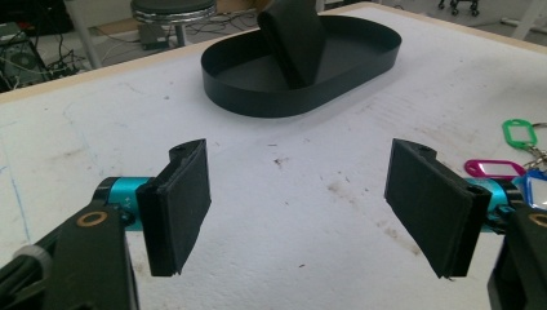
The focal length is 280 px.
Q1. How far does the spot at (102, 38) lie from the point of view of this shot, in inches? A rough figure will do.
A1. Depth: 81 inches.

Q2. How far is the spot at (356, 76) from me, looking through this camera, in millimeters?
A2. Somewhere near 324 millimeters.

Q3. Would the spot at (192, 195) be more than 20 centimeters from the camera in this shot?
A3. No.

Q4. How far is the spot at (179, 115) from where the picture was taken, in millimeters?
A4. Estimated at 284 millimeters.

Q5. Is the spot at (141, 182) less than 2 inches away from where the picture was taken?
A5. No.

